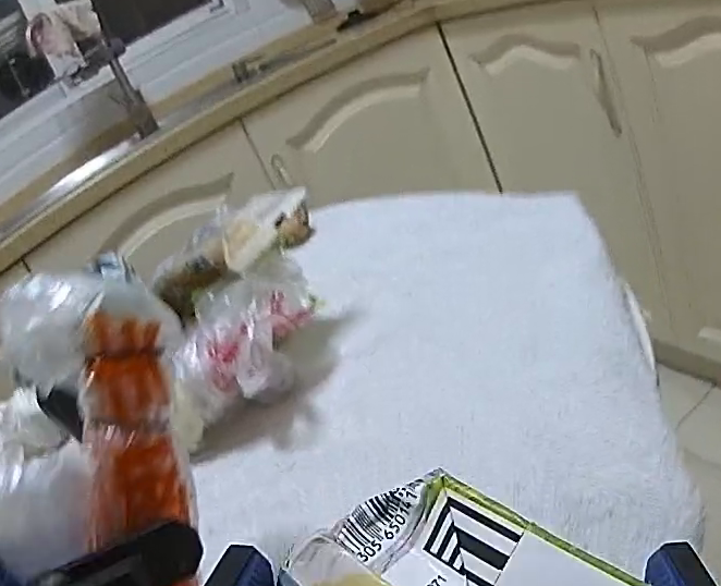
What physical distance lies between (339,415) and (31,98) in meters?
1.534

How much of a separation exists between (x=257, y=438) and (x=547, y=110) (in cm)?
93.4

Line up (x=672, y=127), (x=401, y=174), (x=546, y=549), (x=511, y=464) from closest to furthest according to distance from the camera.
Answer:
(x=546, y=549) < (x=511, y=464) < (x=672, y=127) < (x=401, y=174)

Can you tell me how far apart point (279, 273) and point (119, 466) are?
0.618 feet

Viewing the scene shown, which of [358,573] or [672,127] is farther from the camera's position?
[672,127]

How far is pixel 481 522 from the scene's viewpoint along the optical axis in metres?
0.110

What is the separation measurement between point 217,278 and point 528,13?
84.2 centimetres

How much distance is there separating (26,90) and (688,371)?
1.634 m

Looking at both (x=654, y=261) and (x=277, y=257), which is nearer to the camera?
(x=277, y=257)

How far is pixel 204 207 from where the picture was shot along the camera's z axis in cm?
109.5

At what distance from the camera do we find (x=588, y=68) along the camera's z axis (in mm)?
950

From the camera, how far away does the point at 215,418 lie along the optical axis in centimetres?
32.1

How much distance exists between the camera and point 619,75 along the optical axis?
905 mm

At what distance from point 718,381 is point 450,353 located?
99.5 cm

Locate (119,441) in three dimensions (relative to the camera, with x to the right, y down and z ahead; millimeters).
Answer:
(-67, 39, 174)

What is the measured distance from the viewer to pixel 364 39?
45.24 inches

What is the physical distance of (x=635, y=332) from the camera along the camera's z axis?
25.8cm

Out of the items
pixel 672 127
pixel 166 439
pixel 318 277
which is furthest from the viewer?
pixel 672 127

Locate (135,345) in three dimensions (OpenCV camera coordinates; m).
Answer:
(-0.064, 0.014, 0.183)

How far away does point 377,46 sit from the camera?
1.167 meters

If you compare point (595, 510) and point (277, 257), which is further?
point (277, 257)

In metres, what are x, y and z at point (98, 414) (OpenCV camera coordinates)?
(-0.073, 0.031, 0.175)

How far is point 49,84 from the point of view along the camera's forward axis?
1486 mm
